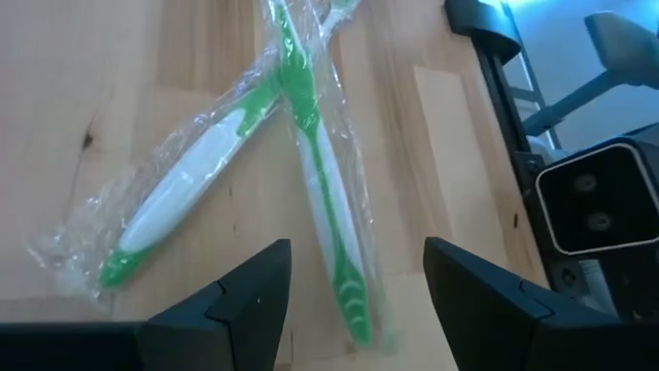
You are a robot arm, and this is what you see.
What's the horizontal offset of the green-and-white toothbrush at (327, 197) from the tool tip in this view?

Left by 12 mm.

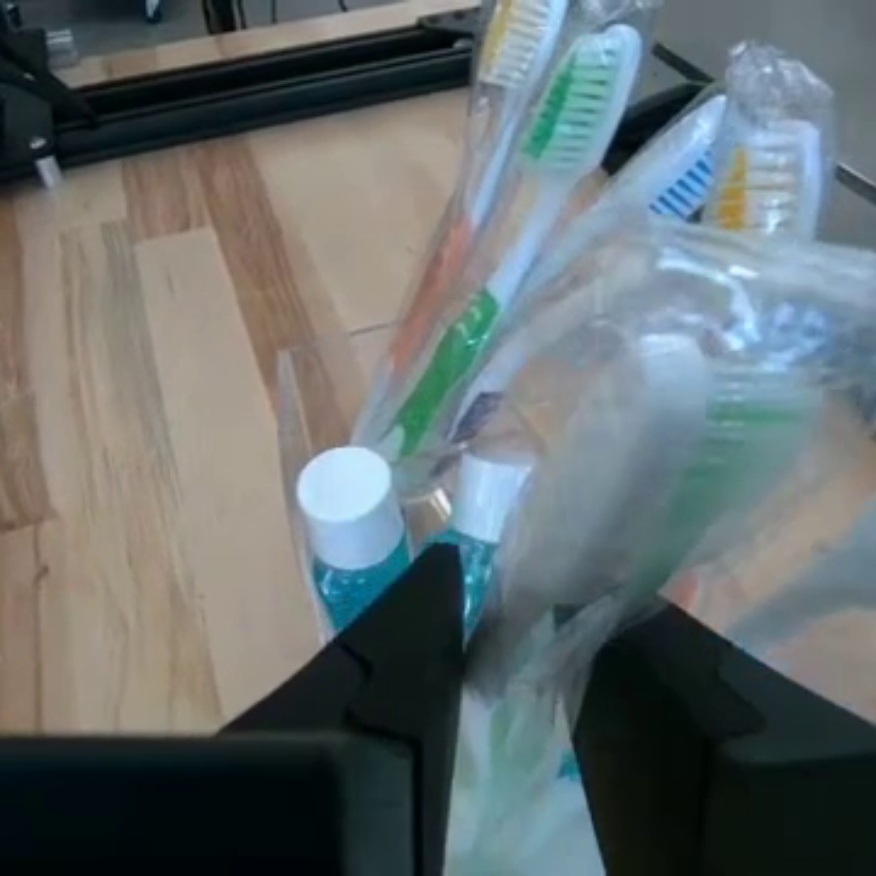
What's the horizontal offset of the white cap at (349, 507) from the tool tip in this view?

Left by 30 mm.

